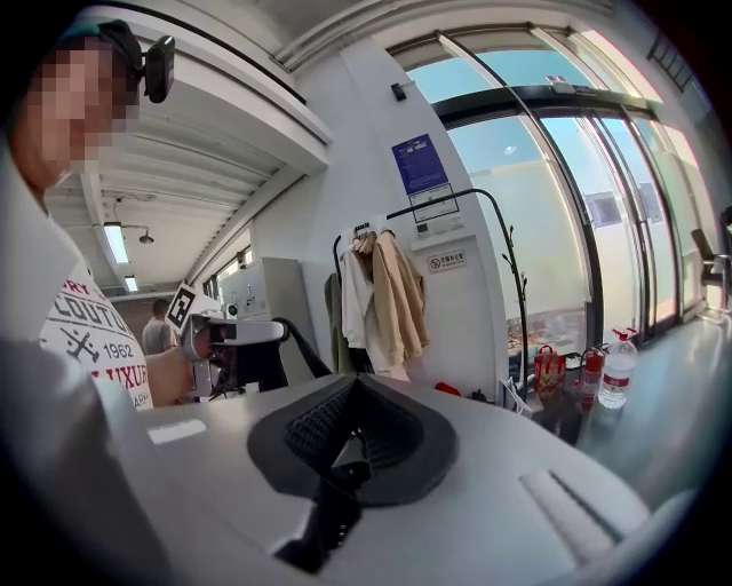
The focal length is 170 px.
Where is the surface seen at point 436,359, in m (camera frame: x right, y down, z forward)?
(0.534, 0.507, 1.165)

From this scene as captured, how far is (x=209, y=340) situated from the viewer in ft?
0.623

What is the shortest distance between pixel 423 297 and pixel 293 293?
1.107m

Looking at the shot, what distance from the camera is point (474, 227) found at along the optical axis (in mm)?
968

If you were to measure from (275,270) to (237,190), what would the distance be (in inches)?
55.18

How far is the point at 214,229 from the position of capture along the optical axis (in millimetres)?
2275

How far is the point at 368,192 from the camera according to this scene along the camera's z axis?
128.1 centimetres

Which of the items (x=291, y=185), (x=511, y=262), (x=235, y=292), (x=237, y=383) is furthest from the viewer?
(x=291, y=185)

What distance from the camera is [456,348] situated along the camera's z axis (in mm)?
1096

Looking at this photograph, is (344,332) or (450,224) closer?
(344,332)

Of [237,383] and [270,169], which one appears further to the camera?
[270,169]

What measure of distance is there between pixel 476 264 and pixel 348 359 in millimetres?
1050

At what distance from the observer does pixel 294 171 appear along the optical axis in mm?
1527

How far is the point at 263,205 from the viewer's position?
6.103 ft

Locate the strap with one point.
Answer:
(300, 343)

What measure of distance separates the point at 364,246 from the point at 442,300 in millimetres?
653

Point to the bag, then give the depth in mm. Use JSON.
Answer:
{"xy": [259, 367], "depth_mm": 224}

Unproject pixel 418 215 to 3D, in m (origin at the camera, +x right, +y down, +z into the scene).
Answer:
(0.380, -0.522, 1.119)

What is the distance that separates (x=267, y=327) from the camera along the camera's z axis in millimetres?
201
